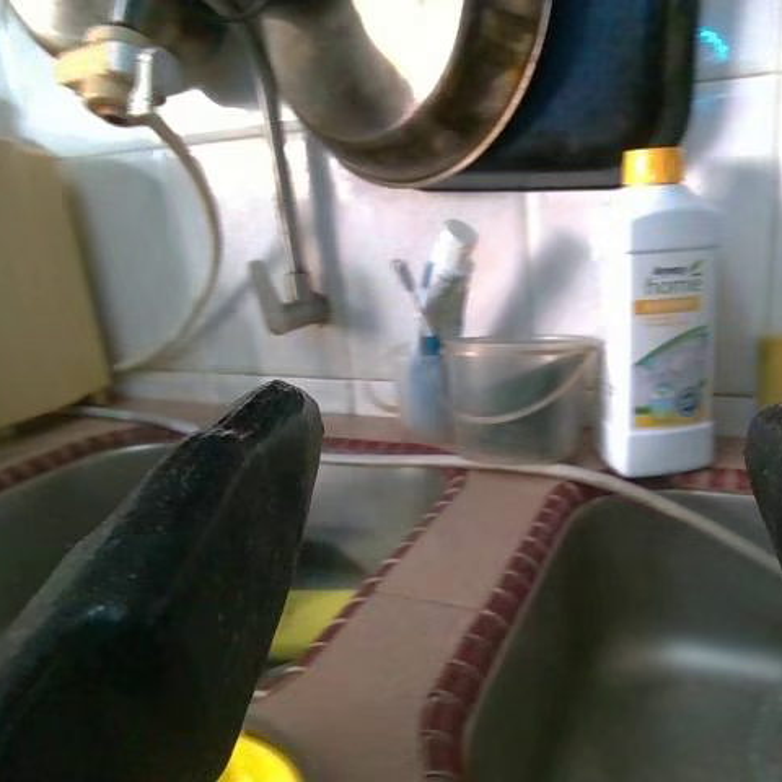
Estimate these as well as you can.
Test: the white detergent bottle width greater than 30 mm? yes
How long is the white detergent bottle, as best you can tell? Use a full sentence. The span of the white detergent bottle along its longest direction is 220 mm.
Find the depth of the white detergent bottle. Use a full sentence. The image puts the white detergent bottle at a depth of 426 mm.
